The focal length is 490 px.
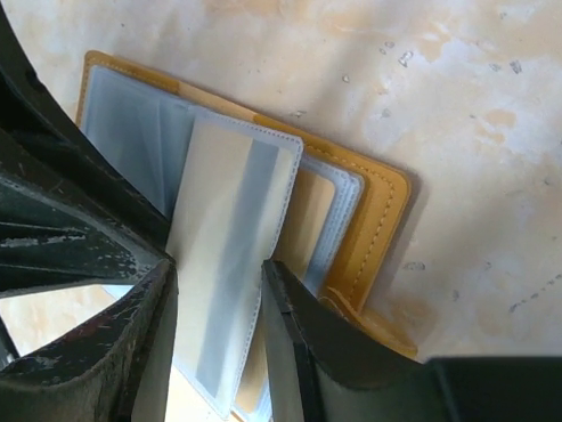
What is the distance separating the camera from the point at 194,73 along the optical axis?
0.189 m

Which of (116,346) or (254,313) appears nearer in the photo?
(116,346)

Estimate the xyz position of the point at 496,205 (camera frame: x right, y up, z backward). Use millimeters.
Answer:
(55, 1, -131)

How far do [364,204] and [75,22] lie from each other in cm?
17.7

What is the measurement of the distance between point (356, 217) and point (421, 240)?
0.76 inches

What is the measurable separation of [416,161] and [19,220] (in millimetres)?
126

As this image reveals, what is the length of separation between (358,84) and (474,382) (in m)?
0.126

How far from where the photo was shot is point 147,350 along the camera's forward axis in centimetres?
9.1

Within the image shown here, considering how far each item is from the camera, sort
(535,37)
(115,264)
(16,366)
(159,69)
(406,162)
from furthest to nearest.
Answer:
(159,69) > (115,264) > (406,162) > (535,37) > (16,366)

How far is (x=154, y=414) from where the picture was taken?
0.336 feet

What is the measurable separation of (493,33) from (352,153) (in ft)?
0.156

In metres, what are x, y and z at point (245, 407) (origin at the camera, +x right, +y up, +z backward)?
(-0.013, -0.071, -0.180)

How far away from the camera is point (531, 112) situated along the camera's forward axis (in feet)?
0.410

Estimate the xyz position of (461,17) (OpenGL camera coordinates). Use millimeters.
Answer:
(47, 51, -133)

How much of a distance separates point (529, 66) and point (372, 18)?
0.149 ft

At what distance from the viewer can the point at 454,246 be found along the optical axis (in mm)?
138

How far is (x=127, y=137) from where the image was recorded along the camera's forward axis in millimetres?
204

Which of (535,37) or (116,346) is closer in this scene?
(116,346)

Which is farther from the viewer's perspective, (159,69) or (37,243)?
(159,69)

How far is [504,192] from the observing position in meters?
0.130

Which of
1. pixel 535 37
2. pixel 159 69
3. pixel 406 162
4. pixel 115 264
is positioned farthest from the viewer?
pixel 159 69

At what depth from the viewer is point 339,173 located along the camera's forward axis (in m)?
0.146

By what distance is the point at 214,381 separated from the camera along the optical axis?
170mm
